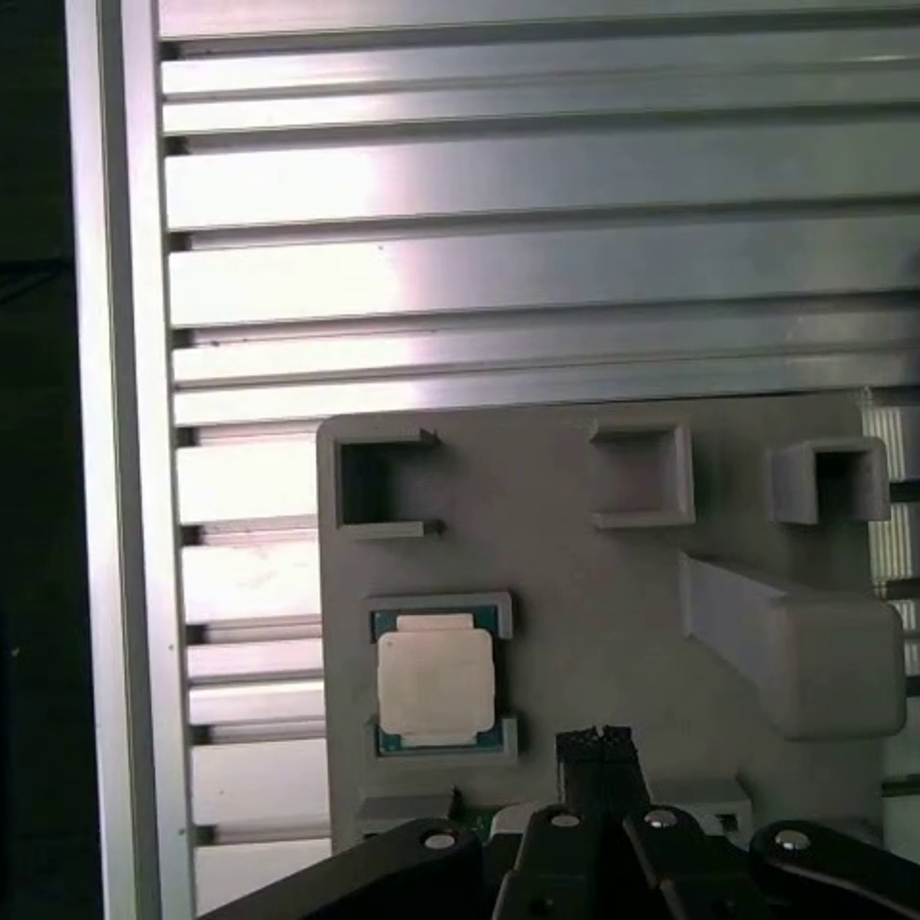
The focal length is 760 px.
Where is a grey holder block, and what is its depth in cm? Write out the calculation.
Pixel: (819, 652)
Endpoints: (774, 725), (804, 589)
Size in pixels = √((804 - 774)² + (725 - 589)²) = 139 px
True size ≈ 3.0 cm
Depth = focal length · true size / size in pixels = 760 · 3.0 / 139 = 16.4 cm
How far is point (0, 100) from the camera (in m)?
1.160
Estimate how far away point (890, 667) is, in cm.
16.1
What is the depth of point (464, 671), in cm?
28.3
